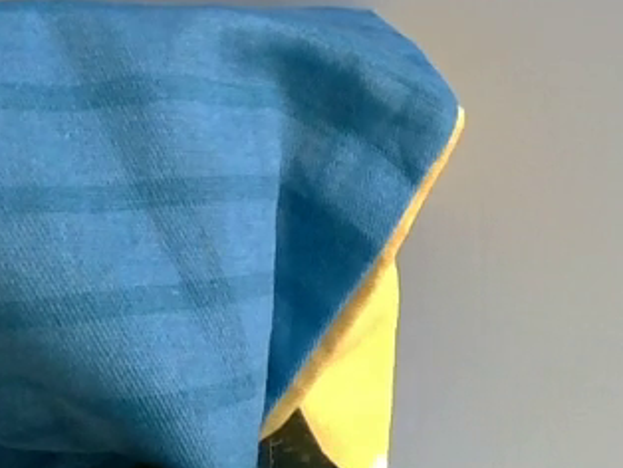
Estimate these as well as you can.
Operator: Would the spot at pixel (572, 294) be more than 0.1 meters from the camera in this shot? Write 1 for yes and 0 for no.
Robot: 1
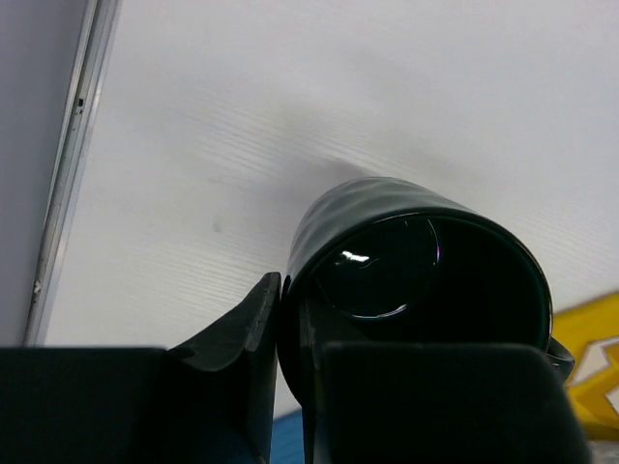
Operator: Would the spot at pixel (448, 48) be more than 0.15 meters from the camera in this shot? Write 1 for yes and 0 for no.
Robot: 1
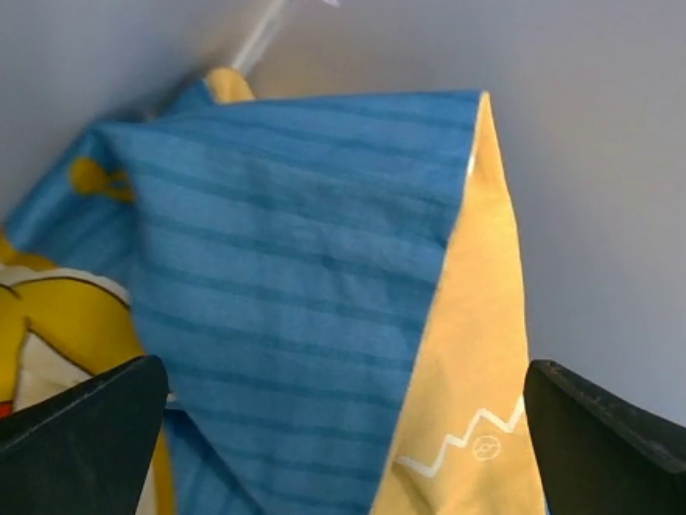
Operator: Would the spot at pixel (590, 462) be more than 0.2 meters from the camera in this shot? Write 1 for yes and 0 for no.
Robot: 0
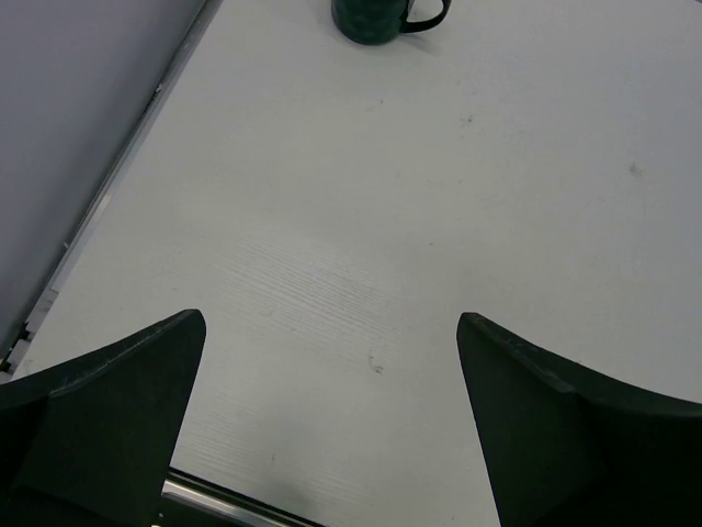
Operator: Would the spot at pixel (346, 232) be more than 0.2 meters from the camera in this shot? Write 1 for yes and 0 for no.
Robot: 1
